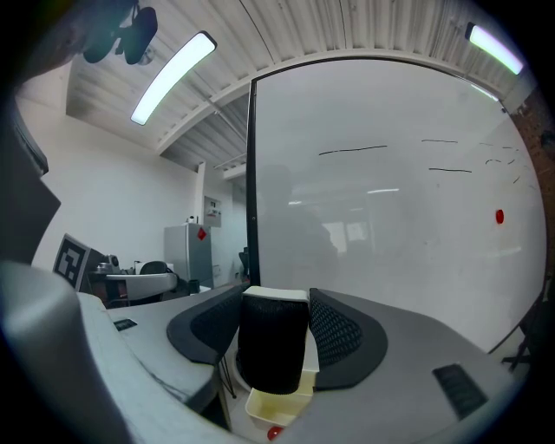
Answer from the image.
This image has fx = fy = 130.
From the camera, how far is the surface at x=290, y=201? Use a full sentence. From the viewpoint of this photo, the surface at x=290, y=201 is 21.4 centimetres away.
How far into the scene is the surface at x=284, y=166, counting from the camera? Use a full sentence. The surface at x=284, y=166 has a depth from the camera of 22.6 centimetres.
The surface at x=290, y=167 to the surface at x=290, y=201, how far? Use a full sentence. The vector from the surface at x=290, y=167 to the surface at x=290, y=201 has a length of 6.3 centimetres.
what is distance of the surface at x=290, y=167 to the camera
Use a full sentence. The surface at x=290, y=167 is at a depth of 22.2 centimetres.
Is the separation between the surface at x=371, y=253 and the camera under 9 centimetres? no
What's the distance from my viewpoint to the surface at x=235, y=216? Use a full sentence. The surface at x=235, y=216 sits 360.6 centimetres from the camera.
